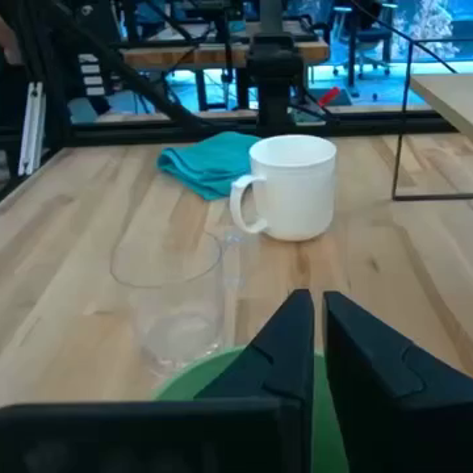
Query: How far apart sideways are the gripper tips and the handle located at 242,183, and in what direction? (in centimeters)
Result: Probably 5.0 centimeters left.
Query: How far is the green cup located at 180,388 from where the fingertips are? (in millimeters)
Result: 70 millimeters.
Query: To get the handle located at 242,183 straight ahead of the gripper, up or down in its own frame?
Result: It's down.
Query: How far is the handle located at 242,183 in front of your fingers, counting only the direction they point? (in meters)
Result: 0.287 meters along the approach axis.
